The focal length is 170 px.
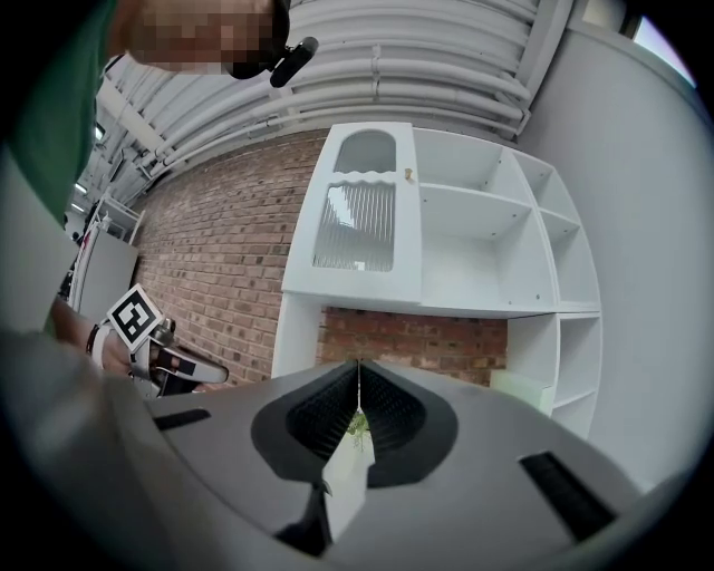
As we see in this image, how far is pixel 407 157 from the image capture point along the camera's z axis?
1.394 ft

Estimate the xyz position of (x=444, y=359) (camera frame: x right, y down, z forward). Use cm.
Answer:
(33.0, 31.0, 57.9)

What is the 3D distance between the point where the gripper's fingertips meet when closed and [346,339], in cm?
55.7

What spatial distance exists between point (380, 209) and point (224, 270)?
88.4 centimetres

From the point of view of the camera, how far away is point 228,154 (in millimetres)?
1154

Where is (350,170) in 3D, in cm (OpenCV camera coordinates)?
(-2.5, -31.8, 43.7)

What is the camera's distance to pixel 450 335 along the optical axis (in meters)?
0.600

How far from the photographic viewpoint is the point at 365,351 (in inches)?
24.19

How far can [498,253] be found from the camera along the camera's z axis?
1.844ft

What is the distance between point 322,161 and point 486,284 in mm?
728

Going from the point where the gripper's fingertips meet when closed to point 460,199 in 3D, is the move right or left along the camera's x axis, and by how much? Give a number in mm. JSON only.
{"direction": "right", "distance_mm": 306}

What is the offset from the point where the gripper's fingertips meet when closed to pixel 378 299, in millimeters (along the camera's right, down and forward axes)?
(45, -14, 224)

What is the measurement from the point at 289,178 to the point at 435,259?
37.51 inches

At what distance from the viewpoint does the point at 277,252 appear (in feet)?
2.511

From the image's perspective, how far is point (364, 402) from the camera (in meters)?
0.099

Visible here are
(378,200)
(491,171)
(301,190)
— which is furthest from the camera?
(301,190)

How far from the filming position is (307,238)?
1.261ft

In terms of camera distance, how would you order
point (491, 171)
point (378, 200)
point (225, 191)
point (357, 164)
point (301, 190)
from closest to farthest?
1. point (378, 200)
2. point (357, 164)
3. point (491, 171)
4. point (301, 190)
5. point (225, 191)

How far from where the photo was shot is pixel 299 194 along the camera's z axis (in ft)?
2.811

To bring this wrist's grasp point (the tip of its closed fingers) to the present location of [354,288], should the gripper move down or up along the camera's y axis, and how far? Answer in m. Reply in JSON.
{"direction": "up", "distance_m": 0.036}

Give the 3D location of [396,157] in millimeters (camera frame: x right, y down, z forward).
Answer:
(110, -362, 430)

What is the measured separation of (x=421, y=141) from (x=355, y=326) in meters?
0.785

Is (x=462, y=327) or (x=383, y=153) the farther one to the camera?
(x=462, y=327)

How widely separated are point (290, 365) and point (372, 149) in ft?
2.214

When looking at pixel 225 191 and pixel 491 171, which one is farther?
pixel 225 191

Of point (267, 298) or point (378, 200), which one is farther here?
point (267, 298)

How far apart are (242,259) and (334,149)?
69.2 cm
